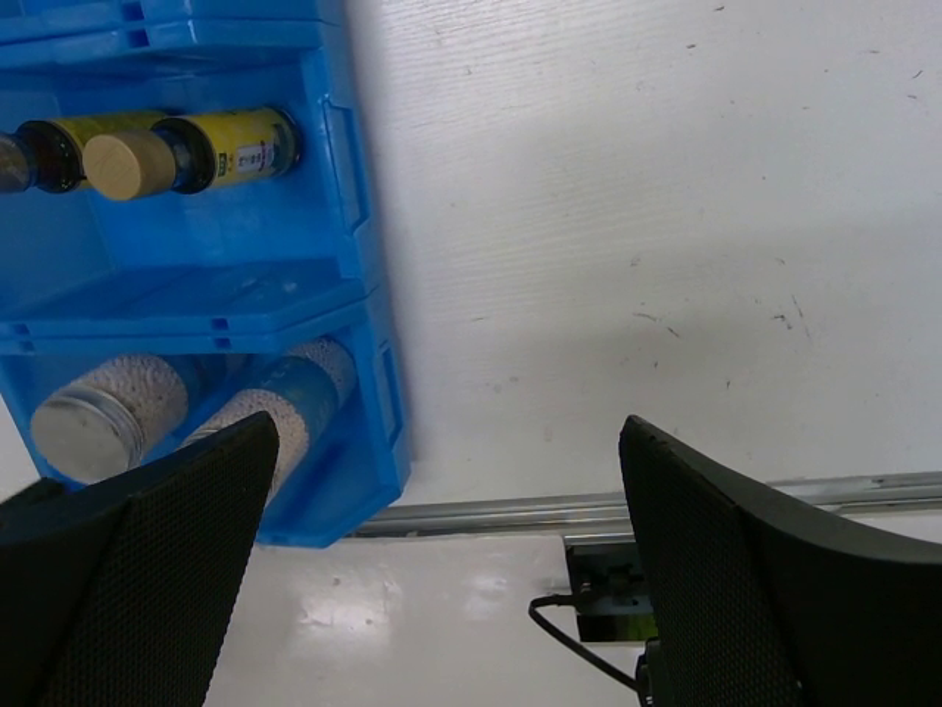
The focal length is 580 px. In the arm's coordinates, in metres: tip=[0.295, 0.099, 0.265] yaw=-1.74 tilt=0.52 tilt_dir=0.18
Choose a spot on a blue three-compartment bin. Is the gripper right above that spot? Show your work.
Blue three-compartment bin: pixel (259, 268)
Spot straight below the gripper: (536, 238)
Offset right in the image ≈ -0.191 m
Offset up in the image ≈ -0.027 m
Image right, in the arm's axes = (cos(yaw), sin(yaw)) = (cos(-1.74), sin(-1.74)) = (-0.168, -0.986)
Image up, in the arm's axes = (-sin(yaw), cos(yaw)) = (0.986, -0.168)
Move = offset right * image right + offset up * image up = -0.191 * (-0.168, -0.986) + (-0.027) * (0.986, -0.168) = (0.005, 0.193) m
Target = tip + move = (0.295, 0.099) + (0.005, 0.193) = (0.300, 0.292) m
Length of the move = sqrt(0.005^2 + 0.193^2) = 0.193 m
Lined up (within 0.02 m)? 0.193 >= 0.02, so no
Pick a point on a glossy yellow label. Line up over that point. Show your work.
Glossy yellow label: pixel (253, 143)
Spot straight below the gripper: (536, 238)
Offset right in the image ≈ -0.155 m
Offset up in the image ≈ 0.060 m
Image right, in the arm's axes = (cos(yaw), sin(yaw)) = (cos(-1.74), sin(-1.74)) = (-0.168, -0.986)
Image up, in the arm's axes = (-sin(yaw), cos(yaw)) = (0.986, -0.168)
Move = offset right * image right + offset up * image up = -0.155 * (-0.168, -0.986) + 0.060 * (0.986, -0.168) = (0.085, 0.143) m
Target = tip + move = (0.295, 0.099) + (0.085, 0.143) = (0.380, 0.242) m
Length of the move = sqrt(0.085^2 + 0.143^2) = 0.166 m
Lined up before moving (within 0.02 m)? 0.166 >= 0.02, so no
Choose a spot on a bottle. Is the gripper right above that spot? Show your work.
Bottle: pixel (192, 153)
Spot straight below the gripper: (536, 238)
Offset right in the image ≈ -0.165 m
Offset up in the image ≈ 0.056 m
Image right, in the arm's axes = (cos(yaw), sin(yaw)) = (cos(-1.74), sin(-1.74)) = (-0.168, -0.986)
Image up, in the arm's axes = (-sin(yaw), cos(yaw)) = (0.986, -0.168)
Move = offset right * image right + offset up * image up = -0.165 * (-0.168, -0.986) + 0.056 * (0.986, -0.168) = (0.083, 0.153) m
Target = tip + move = (0.295, 0.099) + (0.083, 0.153) = (0.378, 0.252) m
Length of the move = sqrt(0.083^2 + 0.153^2) = 0.174 m
Lined up (within 0.02 m)? 0.174 >= 0.02, so no
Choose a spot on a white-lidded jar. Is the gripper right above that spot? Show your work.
White-lidded jar: pixel (99, 423)
Spot straight below the gripper: (536, 238)
Offset right in the image ≈ -0.220 m
Offset up in the image ≈ -0.081 m
Image right, in the arm's axes = (cos(yaw), sin(yaw)) = (cos(-1.74), sin(-1.74)) = (-0.168, -0.986)
Image up, in the arm's axes = (-sin(yaw), cos(yaw)) = (0.986, -0.168)
Move = offset right * image right + offset up * image up = -0.220 * (-0.168, -0.986) + (-0.081) * (0.986, -0.168) = (-0.043, 0.231) m
Target = tip + move = (0.295, 0.099) + (-0.043, 0.231) = (0.252, 0.330) m
Length of the move = sqrt((-0.043)^2 + 0.231^2) = 0.235 m
Lined up (within 0.02 m)? 0.235 >= 0.02, so no
